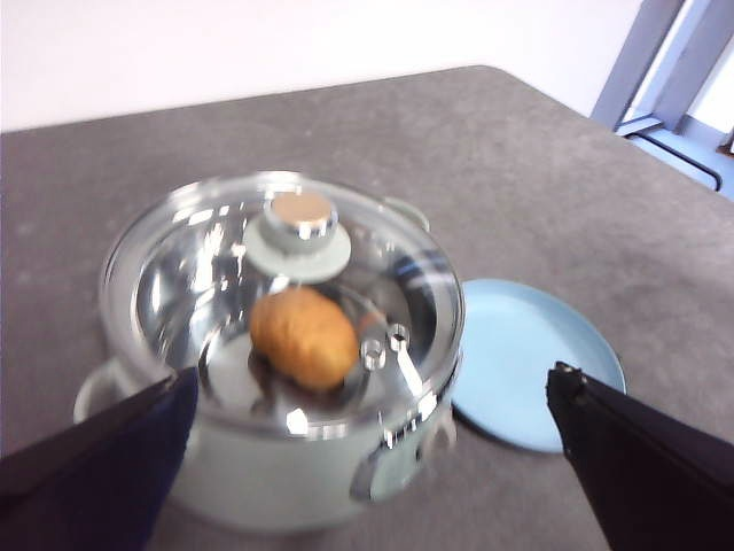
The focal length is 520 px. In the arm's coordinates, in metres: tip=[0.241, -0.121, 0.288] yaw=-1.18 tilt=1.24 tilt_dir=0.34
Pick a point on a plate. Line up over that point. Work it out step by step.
Plate: at (521, 330)
Spot straight below the gripper: below the picture
Gap right in the picture ≈ 0.196 m
Gap up in the picture ≈ 0.303 m
Picture right, in the arm's axes = (cos(yaw), sin(yaw)) = (cos(-1.18), sin(-1.18)) = (0.381, -0.925)
Picture up, in the arm's axes = (-sin(yaw), cos(yaw)) = (0.925, 0.381)
Move = gap right · picture right + gap up · picture up = 0.196 · (0.381, -0.925) + 0.303 · (0.925, 0.381) = (0.355, -0.066) m
New position = tip + move = (0.241, -0.121) + (0.355, -0.066) = (0.596, -0.187) m
Length of the move = √(0.355² + (-0.066)²) = 0.361 m
Already lined up (within 0.02 m)? 0.361 ≥ 0.02, so no
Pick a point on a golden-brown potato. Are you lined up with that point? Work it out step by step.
Golden-brown potato: at (304, 333)
Spot straight below the gripper: below the picture
Gap right in the picture ≈ -0.026 m
Gap up in the picture ≈ 0.174 m
Picture right, in the arm's axes = (cos(yaw), sin(yaw)) = (cos(-1.18), sin(-1.18)) = (0.381, -0.925)
Picture up, in the arm's axes = (-sin(yaw), cos(yaw)) = (0.925, 0.381)
Move = gap right · picture right + gap up · picture up = -0.026 · (0.381, -0.925) + 0.174 · (0.925, 0.381) = (0.151, 0.090) m
New position = tip + move = (0.241, -0.121) + (0.151, 0.090) = (0.392, -0.031) m
Length of the move = √(0.151² + 0.090²) = 0.176 m
Lined up (within 0.02 m)? 0.176 ≥ 0.02, so no
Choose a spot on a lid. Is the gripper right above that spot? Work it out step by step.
Lid: at (223, 243)
Spot straight below the gripper: below the picture
Gap right in the picture ≈ -0.099 m
Gap up in the picture ≈ 0.250 m
Picture right, in the arm's axes = (cos(yaw), sin(yaw)) = (cos(-1.18), sin(-1.18)) = (0.381, -0.925)
Picture up, in the arm's axes = (-sin(yaw), cos(yaw)) = (0.925, 0.381)
Move = gap right · picture right + gap up · picture up = -0.099 · (0.381, -0.925) + 0.250 · (0.925, 0.381) = (0.194, 0.187) m
New position = tip + move = (0.241, -0.121) + (0.194, 0.187) = (0.435, 0.066) m
Length of the move = √(0.194² + 0.187²) = 0.269 m
Lined up (within 0.02 m)? 0.269 ≥ 0.02, so no
